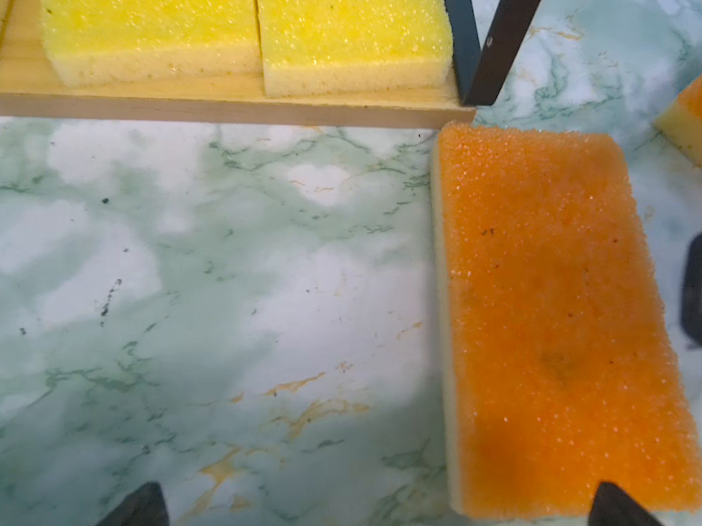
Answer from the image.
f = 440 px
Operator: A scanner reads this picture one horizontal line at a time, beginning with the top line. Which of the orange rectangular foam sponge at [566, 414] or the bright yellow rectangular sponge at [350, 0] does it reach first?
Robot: The bright yellow rectangular sponge.
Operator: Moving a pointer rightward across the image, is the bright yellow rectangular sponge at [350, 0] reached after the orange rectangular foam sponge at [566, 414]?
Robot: No.
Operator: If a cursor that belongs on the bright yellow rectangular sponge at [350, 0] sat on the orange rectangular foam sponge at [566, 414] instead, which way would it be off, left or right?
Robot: Right.
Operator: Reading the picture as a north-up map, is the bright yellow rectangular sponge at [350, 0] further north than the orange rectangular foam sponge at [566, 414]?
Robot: Yes.
